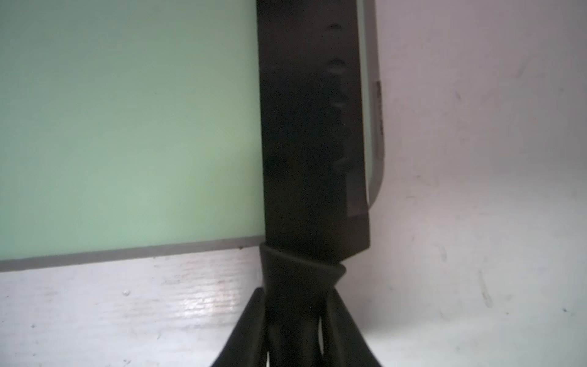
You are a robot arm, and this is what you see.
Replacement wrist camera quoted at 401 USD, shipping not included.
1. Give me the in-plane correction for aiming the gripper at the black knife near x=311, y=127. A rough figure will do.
1 centimetre to the right / 7 centimetres up
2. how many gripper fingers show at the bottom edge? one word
two
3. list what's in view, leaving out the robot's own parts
black knife, pale green board, white surface
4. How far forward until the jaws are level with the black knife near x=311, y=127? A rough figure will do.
about 2 centimetres
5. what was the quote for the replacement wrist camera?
401 USD
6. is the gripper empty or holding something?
holding something
